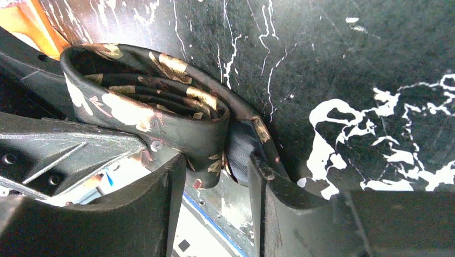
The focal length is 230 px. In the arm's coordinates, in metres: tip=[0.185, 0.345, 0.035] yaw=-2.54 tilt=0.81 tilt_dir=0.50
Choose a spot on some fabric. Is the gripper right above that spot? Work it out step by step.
Fabric: at (142, 95)
Where the gripper would land: (215, 158)
Gap right in the picture ≈ -0.046 m
Gap up in the picture ≈ 0.034 m
Picture right, in the arm's axes = (cos(yaw), sin(yaw)) = (cos(-2.54), sin(-2.54)) = (-0.824, -0.566)
Picture up, in the arm's axes = (-sin(yaw), cos(yaw)) = (0.566, -0.824)
Move = gap right * picture right + gap up * picture up = -0.046 * (-0.824, -0.566) + 0.034 * (0.566, -0.824) = (0.057, -0.002) m
Goal = tip + move = (0.185, 0.345) + (0.057, -0.002) = (0.242, 0.343) m
Distance to move = sqrt(0.057^2 + (-0.002)^2) = 0.057 m
Lined up (within 0.02 m)? 0.057 >= 0.02, so no
